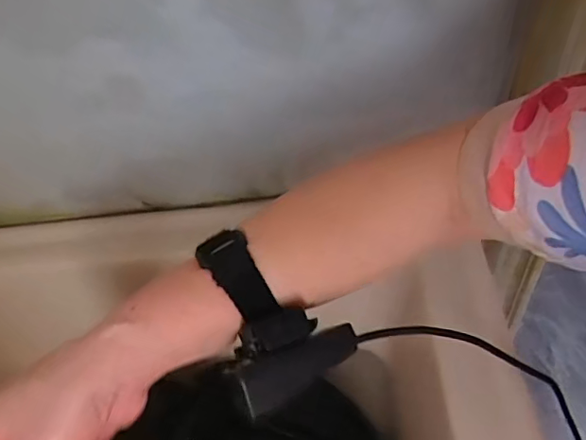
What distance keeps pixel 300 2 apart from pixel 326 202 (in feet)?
0.601

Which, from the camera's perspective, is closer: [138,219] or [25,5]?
[25,5]

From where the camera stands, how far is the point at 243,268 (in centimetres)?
28.6

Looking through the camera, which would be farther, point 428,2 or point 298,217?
point 428,2

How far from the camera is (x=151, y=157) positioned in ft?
1.591

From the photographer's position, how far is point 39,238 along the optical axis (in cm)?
53.2

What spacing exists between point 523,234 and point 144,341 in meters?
0.197

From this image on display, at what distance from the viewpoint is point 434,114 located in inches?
17.76

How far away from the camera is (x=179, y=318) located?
0.911ft

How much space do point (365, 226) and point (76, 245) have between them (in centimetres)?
34.9

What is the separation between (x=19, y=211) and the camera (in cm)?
53.3

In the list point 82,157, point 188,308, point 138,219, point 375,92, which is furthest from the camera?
point 138,219

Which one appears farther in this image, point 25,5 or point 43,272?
point 43,272

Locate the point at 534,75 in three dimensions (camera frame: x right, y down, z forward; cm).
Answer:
(18.5, -11.0, 41.5)

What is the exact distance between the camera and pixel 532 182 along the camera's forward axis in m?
0.236

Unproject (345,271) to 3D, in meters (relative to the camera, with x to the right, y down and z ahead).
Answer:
(0.028, 0.028, 0.290)

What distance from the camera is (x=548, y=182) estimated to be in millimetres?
231

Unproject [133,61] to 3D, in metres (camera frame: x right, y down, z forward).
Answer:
(-0.120, -0.119, 0.409)

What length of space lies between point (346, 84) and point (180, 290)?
232mm

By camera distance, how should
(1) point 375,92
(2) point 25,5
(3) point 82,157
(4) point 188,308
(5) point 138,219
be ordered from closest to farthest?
(4) point 188,308 → (2) point 25,5 → (1) point 375,92 → (3) point 82,157 → (5) point 138,219

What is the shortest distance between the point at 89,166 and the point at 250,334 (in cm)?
29.3

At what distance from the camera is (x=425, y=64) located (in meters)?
0.422

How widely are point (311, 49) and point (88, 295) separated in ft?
1.011
